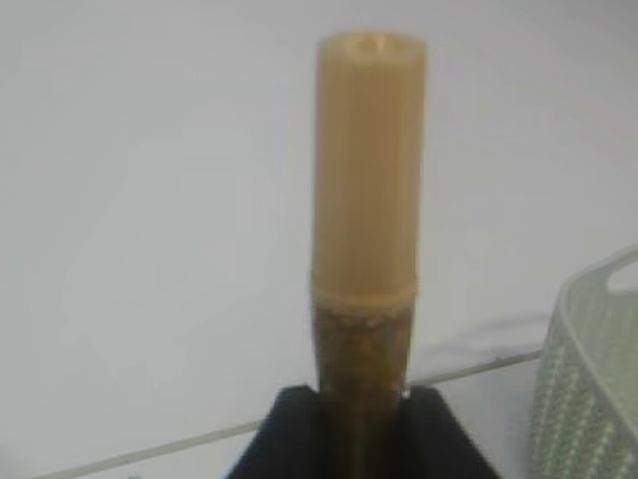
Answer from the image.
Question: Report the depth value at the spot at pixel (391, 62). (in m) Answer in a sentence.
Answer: The estimated depth of the spot at pixel (391, 62) from the camera is 0.090 meters.

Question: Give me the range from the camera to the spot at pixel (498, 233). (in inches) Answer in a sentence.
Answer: In camera coordinates, the spot at pixel (498, 233) has a depth of 19.0 inches.

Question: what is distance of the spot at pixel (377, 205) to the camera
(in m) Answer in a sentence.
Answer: The spot at pixel (377, 205) has a depth from the camera of 0.096 meters.

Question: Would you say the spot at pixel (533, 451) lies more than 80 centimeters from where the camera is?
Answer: No.

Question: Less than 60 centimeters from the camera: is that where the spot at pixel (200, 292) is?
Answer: Yes.

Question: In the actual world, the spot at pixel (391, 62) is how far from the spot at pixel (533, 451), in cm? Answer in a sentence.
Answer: A straight line from the spot at pixel (391, 62) to the spot at pixel (533, 451) would be 26.2 centimeters long.

